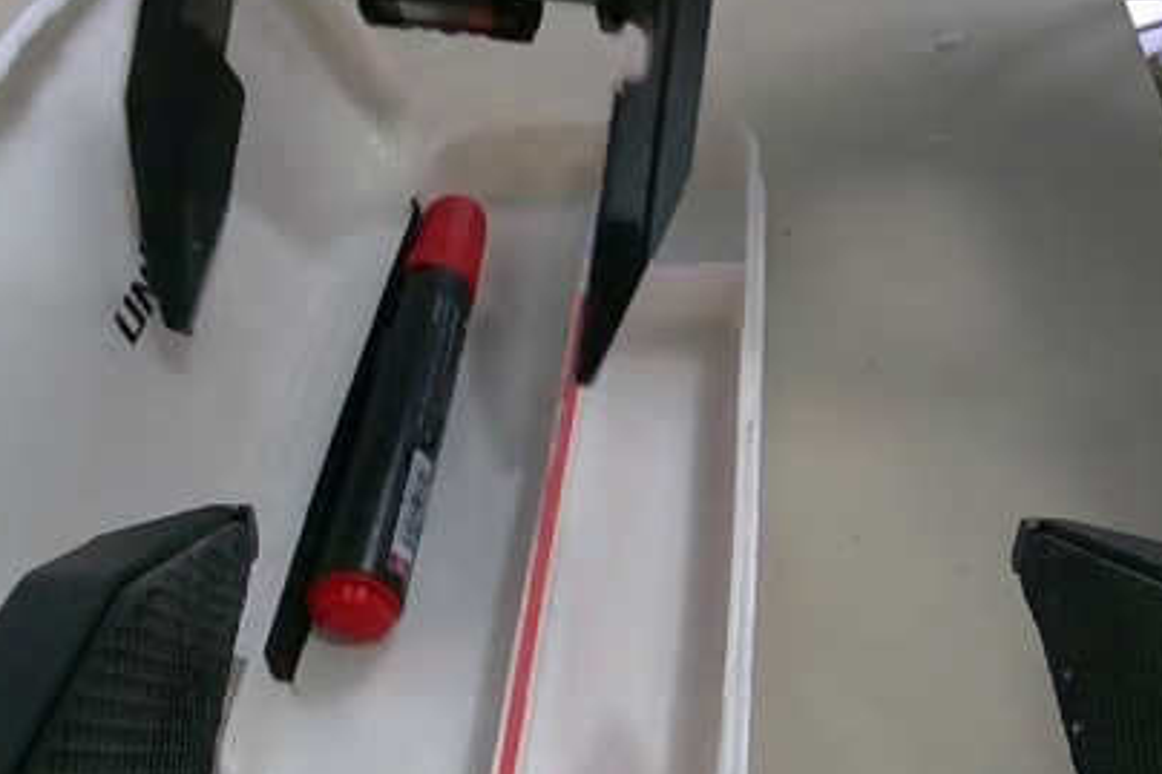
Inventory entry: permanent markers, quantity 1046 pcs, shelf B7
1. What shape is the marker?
A long cylinder
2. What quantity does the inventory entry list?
1046 pcs
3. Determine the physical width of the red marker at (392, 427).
~1.6 cm.
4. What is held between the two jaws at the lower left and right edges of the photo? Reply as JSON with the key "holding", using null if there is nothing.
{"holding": null}
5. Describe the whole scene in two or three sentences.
A black marker with a red cap and a red end lies in a white plastic container, beside a thin black strip. A divider with a red stripe along its top separates that section from an empty one to its right. Dark gripper jaws are visible at the lower left and right edges, and another pair of dark, pointed fingers reaches in from the top.
